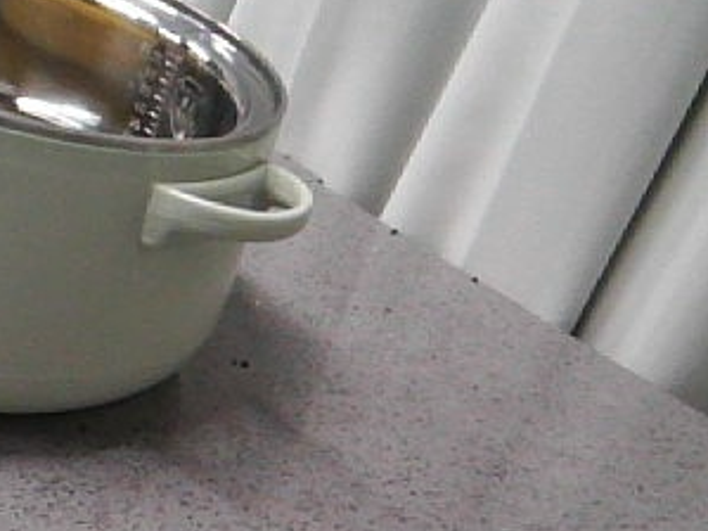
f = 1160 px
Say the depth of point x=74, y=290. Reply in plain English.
Estimated at 0.410 m.

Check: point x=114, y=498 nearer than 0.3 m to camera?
Nope.

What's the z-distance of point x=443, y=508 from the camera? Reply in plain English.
Approximately 0.519 m.

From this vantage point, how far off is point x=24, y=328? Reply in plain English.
Point x=24, y=328 sits about 0.409 m away.

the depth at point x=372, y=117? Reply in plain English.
0.812 m from the camera.

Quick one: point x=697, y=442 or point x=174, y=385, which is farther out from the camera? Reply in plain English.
Point x=697, y=442.

